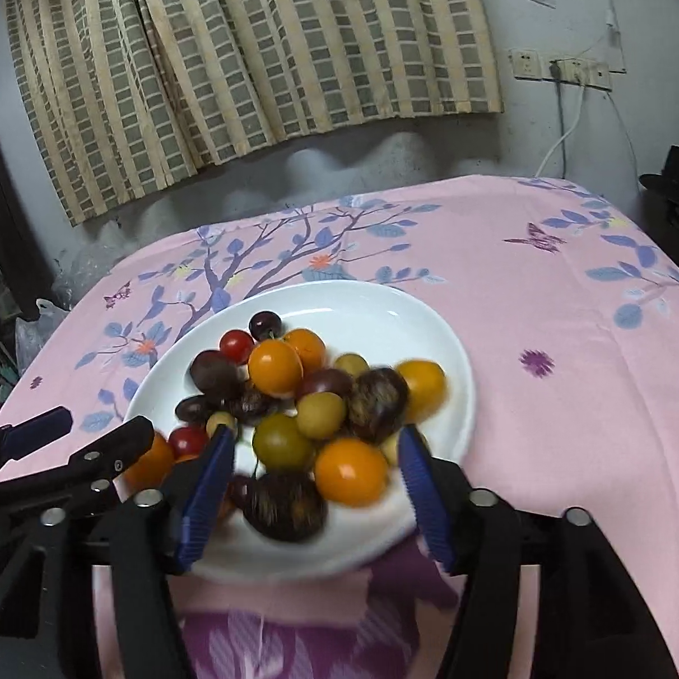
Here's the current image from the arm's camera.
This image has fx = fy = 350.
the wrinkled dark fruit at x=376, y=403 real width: 0.03 m.
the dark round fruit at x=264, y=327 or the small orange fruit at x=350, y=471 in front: The small orange fruit.
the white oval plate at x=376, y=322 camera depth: 0.28 m.
